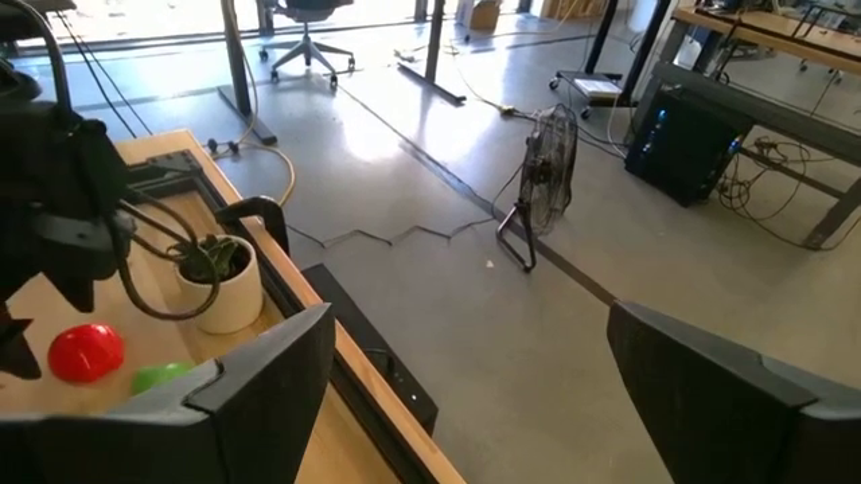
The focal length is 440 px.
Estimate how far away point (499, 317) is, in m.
1.658
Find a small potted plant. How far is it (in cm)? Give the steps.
Location: (234, 309)
Endpoints: (208, 235), (232, 330)
Span in the image = sqrt((232 - 208)^2 + (330 - 235)^2) = 98 px
Physical span ≈ 10.1 cm
Depth = focal length * physical span / span in the image = 440 * 10.1 / 98 = 45.3 cm
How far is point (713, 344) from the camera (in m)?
0.079
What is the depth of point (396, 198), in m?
2.153
